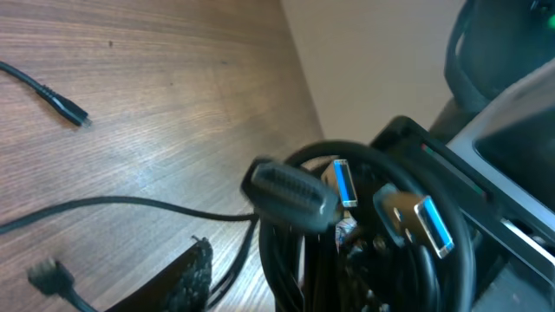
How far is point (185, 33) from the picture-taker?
0.400 meters

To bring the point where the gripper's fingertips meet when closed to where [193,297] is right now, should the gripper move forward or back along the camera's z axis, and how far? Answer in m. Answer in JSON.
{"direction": "back", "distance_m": 0.019}

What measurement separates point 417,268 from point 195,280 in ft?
0.213

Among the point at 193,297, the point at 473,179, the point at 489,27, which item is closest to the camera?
the point at 193,297

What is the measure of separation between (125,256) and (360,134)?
0.731 meters

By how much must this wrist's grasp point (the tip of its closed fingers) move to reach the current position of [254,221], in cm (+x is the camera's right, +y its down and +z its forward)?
(-3.7, 7.2, 36.3)

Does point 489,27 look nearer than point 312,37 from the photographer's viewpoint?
Yes

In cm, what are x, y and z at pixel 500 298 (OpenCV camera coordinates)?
(7.0, 4.4, 8.7)

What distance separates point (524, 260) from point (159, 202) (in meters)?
0.301

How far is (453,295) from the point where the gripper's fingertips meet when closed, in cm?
5.5

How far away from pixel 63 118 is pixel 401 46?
767 millimetres

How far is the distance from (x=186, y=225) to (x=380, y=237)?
28.5 cm

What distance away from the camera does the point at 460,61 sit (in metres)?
0.149

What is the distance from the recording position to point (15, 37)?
22.0cm

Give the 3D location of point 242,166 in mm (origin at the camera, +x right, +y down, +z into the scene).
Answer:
(-58, 16, 459)

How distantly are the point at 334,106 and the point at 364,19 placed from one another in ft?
0.813

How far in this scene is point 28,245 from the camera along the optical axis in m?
0.200

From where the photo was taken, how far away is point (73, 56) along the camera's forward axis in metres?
0.255

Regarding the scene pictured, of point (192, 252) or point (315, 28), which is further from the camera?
point (315, 28)

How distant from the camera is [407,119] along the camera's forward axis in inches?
4.65

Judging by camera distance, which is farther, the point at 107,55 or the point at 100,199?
the point at 107,55

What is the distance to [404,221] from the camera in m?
0.088

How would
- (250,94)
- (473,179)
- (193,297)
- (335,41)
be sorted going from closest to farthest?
(193,297)
(473,179)
(250,94)
(335,41)

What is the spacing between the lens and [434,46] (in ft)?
2.354

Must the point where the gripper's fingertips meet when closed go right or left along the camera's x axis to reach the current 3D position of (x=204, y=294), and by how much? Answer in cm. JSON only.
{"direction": "left", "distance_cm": 2.2}

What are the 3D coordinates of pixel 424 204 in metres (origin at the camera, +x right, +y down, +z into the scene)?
(0.046, 0.015, 0.087)

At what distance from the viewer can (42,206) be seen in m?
0.212
